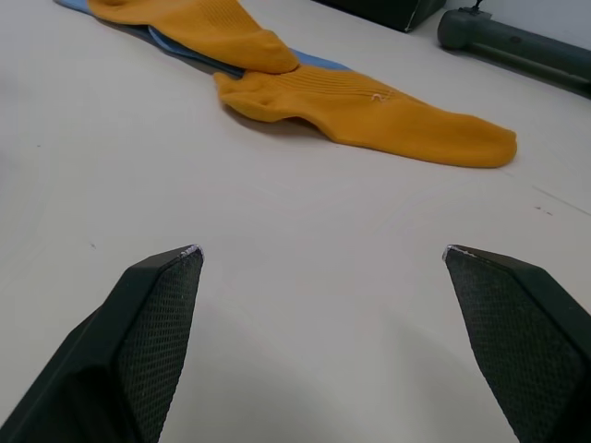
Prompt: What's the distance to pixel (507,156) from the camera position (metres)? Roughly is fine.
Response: 0.25 metres, roughly.

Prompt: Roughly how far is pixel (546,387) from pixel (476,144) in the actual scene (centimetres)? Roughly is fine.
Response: About 22 centimetres, straight-line.

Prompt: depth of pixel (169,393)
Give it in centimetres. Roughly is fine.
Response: About 8 centimetres.

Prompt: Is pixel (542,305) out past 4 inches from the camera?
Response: No

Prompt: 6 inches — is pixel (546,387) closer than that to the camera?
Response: Yes

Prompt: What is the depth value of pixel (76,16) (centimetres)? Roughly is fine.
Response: Approximately 31 centimetres.

